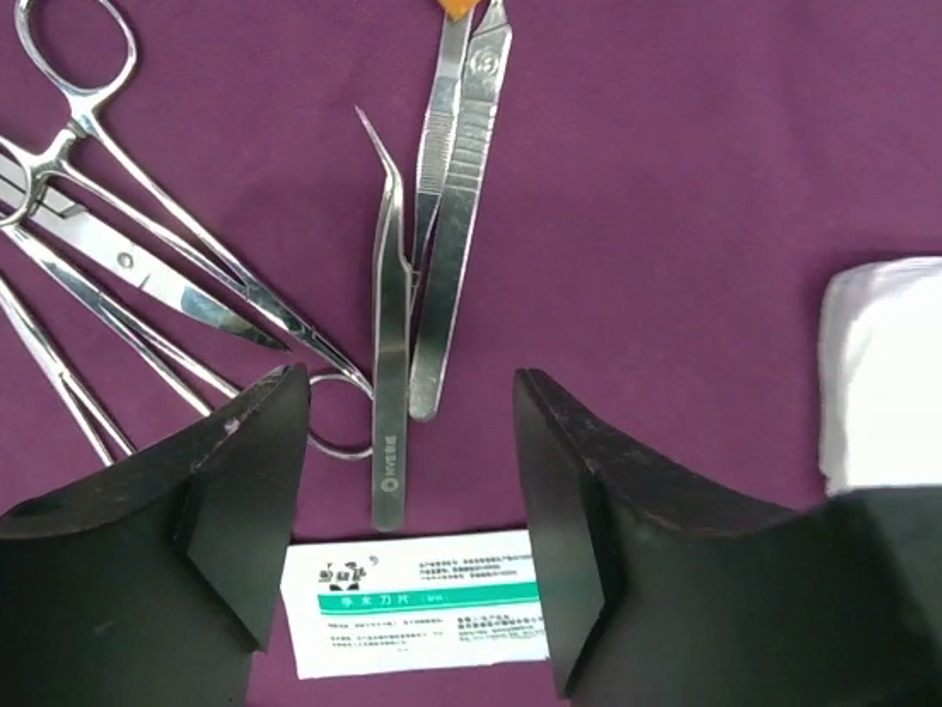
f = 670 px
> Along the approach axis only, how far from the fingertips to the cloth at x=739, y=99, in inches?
2.2
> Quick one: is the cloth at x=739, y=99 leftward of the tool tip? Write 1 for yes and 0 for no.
0
